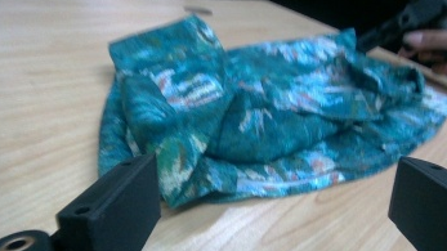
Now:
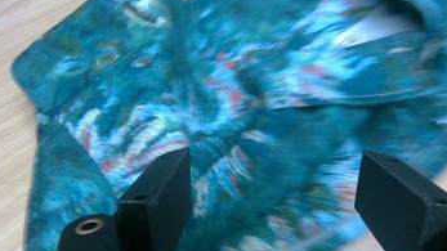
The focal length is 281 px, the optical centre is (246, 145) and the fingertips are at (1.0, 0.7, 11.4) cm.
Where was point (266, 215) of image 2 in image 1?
[264, 164]
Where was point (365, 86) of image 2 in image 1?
[336, 110]
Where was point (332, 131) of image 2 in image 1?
[314, 131]
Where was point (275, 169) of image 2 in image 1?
[276, 134]
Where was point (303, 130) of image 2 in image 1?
[296, 121]
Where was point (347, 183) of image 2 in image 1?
[319, 159]
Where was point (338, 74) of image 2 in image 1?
[320, 101]
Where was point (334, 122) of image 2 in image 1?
[316, 124]
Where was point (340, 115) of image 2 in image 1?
[320, 122]
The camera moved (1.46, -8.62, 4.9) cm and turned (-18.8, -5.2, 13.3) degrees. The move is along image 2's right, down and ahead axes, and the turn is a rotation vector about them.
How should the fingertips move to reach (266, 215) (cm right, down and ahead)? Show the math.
In image 1: (264, 164)
Lens distortion: small
Without the rotation = (264, 164) rotated by (18.8, 5.2, -13.3) degrees = (284, 62)
Parallax in y = 62 - 215 = -153 px
Pixels from centre = 62 - 145 = -83 px
Depth = (focal length * move down - pixels from centre * move ahead) / parallax = (281 * (-8.62) - (-83) * 4.9) / (-153) = (-2422.22 - (-406.7)) / (-153) = -2015.52 / (-153) = 13.2 cm
Right of the camera = (x - centre x) * depth / focal length = (266 - 246) * 13.2 / 281 = 0.9 cm
Down from the camera = (y - centre y) * depth / focal length = (215 - 145) * 13.2 / 281 = 3.3 cm
Offset = (right, down, depth) - fingertips = (0.9, 3.3, 13.2) - (1.0, 0.7, 11.4) = (-0.1, 2.6, 1.8) cm
Between the fingers? no
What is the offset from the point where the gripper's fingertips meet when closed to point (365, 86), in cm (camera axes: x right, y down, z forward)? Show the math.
In image 1: (336, 110)
Lens distortion: small
Without the rotation = (336, 110) rotated by (18.8, 5.2, -13.3) degrees = (354, -21)
Parallax in y = -21 - 86 = -107 px
Pixels from centre = -21 - 145 = -166 px
Depth = (focal length * move down - pixels from centre * move ahead) / parallax = (281 * (-8.62) - (-166) * 4.9) / (-107) = (-2422.22 - (-813.4)) / (-107) = -1608.82 / (-107) = 15.0 cm
Right of the camera = (x - centre x) * depth / focal length = (365 - 246) * 15.0 / 281 = 6.4 cm
Down from the camera = (y - centre y) * depth / focal length = (86 - 145) * 15.0 / 281 = -3.1 cm
Offset = (right, down, depth) - fingertips = (6.4, -3.1, 15.0) - (1.0, 0.7, 11.4) = (5.4, -3.8, 3.6) cm
Between the fingers? no
